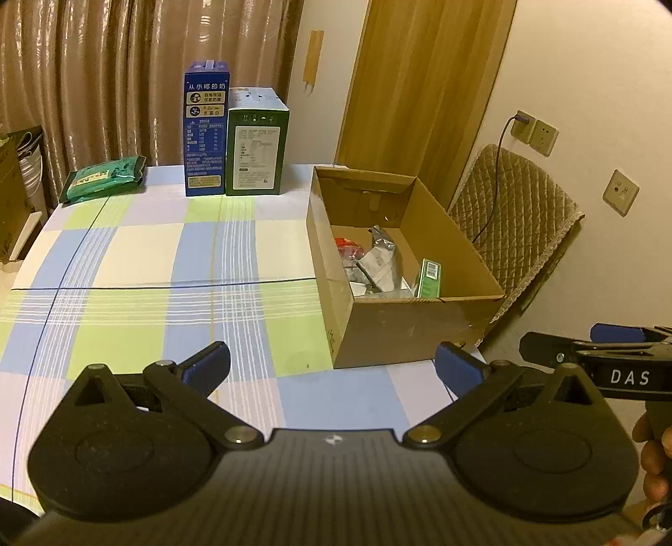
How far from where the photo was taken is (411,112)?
0.825 meters

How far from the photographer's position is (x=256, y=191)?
667mm

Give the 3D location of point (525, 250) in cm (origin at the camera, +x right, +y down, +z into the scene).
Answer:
(52.1, -4.8, 74.2)

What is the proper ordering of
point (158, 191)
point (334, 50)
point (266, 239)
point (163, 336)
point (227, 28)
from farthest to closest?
1. point (227, 28)
2. point (334, 50)
3. point (158, 191)
4. point (266, 239)
5. point (163, 336)

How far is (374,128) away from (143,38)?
3.901ft

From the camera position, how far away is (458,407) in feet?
0.226

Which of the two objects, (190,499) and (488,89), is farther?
(488,89)

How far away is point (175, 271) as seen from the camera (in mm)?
462

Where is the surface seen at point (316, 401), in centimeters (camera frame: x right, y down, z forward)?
(-2.2, 15.7, 34.7)

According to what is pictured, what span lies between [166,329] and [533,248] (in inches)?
33.24

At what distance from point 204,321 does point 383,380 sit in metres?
0.255

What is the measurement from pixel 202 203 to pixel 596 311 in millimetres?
993

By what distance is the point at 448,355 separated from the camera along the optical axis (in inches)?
4.78

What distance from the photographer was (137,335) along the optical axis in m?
0.359

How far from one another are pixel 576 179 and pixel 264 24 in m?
1.388

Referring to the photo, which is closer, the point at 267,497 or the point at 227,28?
the point at 267,497

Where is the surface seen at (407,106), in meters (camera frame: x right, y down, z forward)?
(0.211, -0.470, 0.808)

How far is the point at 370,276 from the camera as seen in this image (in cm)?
41.5

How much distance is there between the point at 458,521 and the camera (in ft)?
0.115

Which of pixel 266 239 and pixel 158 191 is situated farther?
pixel 158 191

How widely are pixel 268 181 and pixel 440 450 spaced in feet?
2.188

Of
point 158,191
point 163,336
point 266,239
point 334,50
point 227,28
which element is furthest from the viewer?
point 227,28

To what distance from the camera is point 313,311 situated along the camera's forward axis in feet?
1.504
